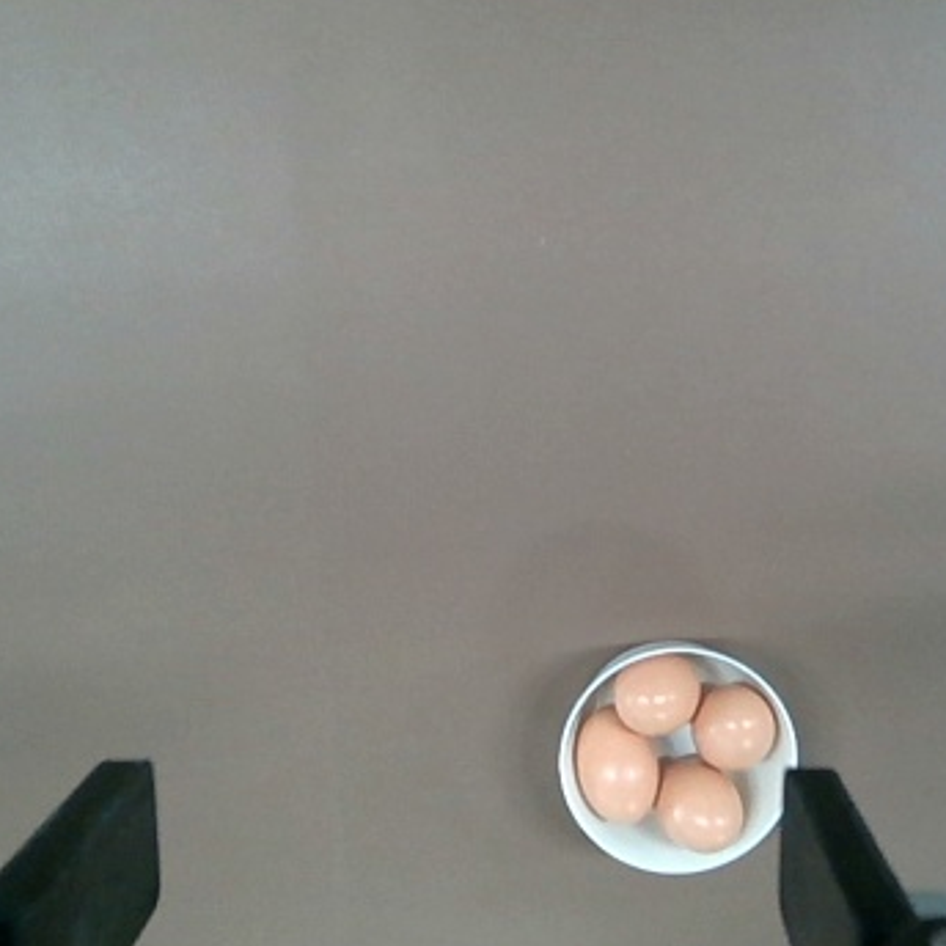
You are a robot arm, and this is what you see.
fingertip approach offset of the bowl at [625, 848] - 348 millimeters.
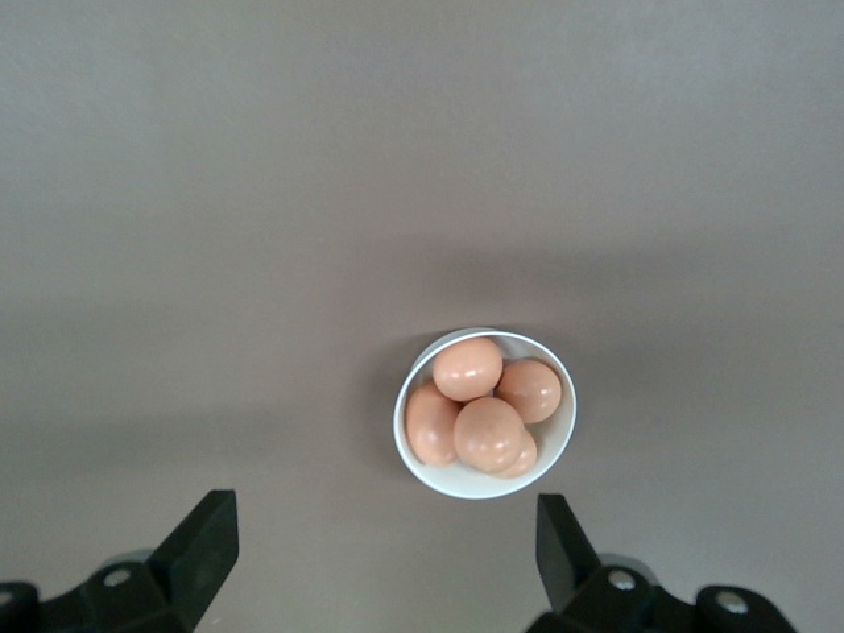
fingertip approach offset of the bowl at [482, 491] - 173 millimeters.
